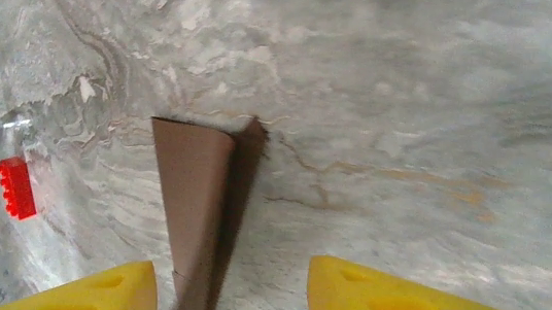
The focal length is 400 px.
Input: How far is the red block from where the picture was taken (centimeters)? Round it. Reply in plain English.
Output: Roughly 43 cm.
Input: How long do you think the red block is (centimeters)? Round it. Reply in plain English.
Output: It's about 7 cm long.
